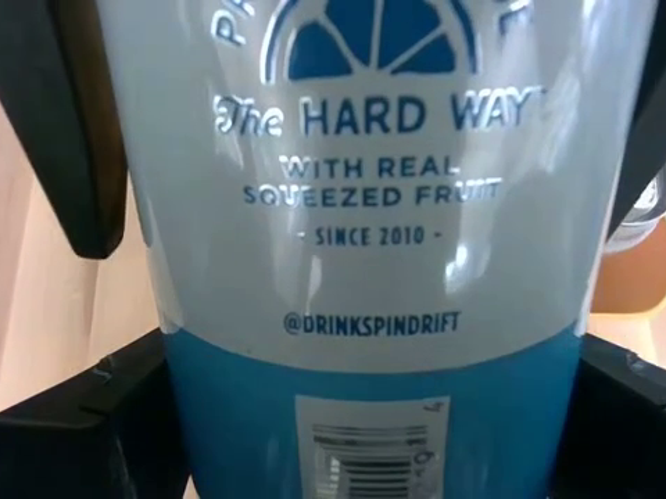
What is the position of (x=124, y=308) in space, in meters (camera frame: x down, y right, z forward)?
(0.034, -0.122, 0.259)

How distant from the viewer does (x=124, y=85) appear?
0.05 metres

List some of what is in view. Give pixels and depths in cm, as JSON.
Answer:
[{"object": "white-and-blue soda can", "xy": [379, 234], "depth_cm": 4.6}]

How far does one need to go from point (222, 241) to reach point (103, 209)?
2.4 centimetres

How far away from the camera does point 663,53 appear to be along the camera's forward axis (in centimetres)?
6.3

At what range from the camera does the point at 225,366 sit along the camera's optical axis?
0.06 metres

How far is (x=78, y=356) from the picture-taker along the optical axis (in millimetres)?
248

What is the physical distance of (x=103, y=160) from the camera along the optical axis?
0.06 metres

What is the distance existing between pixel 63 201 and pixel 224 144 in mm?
29

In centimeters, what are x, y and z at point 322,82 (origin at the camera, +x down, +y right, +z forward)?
(-1.5, -0.1, 4.1)

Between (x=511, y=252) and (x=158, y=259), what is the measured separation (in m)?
0.04

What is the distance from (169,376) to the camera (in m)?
0.07

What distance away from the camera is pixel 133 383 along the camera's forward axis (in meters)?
0.07

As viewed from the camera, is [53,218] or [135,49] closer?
[135,49]

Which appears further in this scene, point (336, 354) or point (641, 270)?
point (641, 270)

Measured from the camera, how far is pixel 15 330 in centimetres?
24.8

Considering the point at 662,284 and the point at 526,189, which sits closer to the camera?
the point at 526,189

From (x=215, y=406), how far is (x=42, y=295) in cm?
24.7
